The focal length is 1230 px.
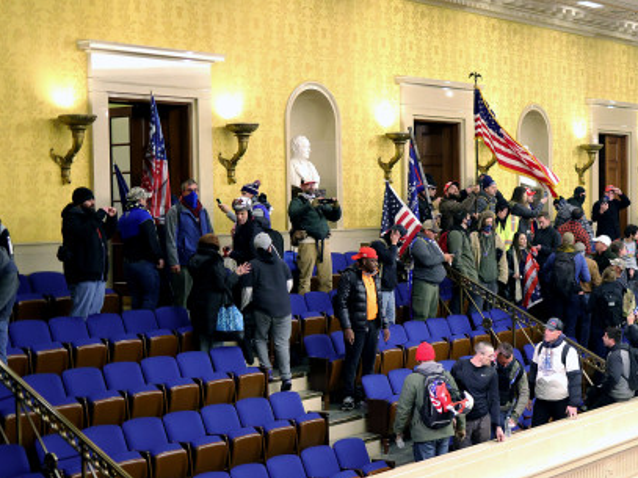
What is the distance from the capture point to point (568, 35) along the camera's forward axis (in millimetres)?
20953

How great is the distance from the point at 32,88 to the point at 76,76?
574 millimetres

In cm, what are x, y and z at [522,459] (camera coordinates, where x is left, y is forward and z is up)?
(-182, 1081, -197)

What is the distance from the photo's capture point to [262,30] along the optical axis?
1544 centimetres

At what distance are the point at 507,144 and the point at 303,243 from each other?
4.02 meters

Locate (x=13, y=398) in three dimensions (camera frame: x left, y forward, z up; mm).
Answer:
(2286, 9268, -1199)

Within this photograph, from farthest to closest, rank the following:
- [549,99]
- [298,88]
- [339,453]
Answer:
[549,99]
[298,88]
[339,453]

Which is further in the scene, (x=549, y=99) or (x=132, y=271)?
(x=549, y=99)

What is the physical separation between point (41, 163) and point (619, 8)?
1116 cm

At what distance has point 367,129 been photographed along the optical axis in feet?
56.2

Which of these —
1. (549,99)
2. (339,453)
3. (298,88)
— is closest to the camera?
(339,453)

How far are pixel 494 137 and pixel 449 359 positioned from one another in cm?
445

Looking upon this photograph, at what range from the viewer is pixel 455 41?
18518 millimetres

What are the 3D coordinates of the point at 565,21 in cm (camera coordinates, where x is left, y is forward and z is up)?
(-415, 2069, 367)

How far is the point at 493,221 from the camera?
47.2ft

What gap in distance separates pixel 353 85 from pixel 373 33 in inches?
32.7

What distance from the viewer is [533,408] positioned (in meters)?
12.3

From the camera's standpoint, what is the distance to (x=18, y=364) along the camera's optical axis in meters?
10.2

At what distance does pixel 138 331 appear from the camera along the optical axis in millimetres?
11493

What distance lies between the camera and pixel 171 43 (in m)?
14.4

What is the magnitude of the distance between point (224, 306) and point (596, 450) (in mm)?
3901

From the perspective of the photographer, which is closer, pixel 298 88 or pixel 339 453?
pixel 339 453

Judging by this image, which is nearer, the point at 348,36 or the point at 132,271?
the point at 132,271
